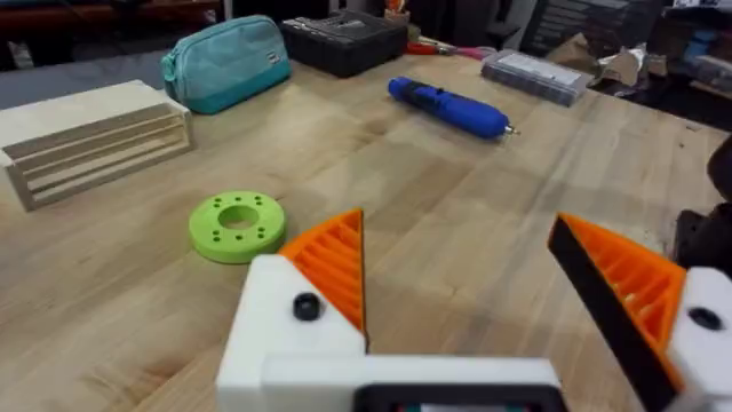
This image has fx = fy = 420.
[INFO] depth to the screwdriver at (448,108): 63.4 centimeters.
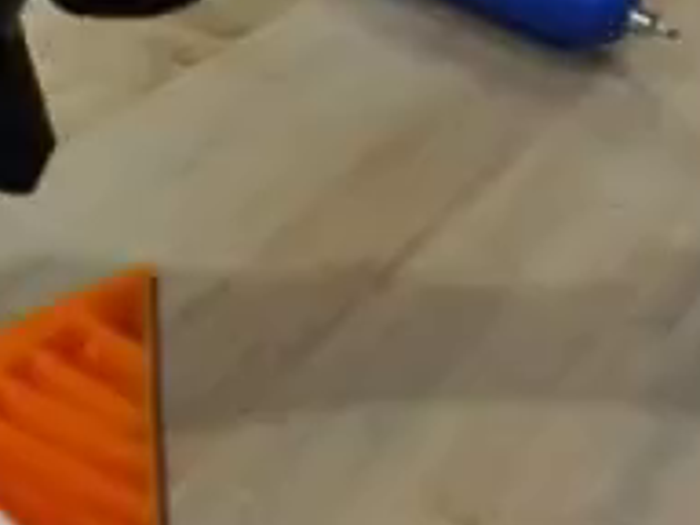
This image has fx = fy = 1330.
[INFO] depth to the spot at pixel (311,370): 43.2 centimeters.
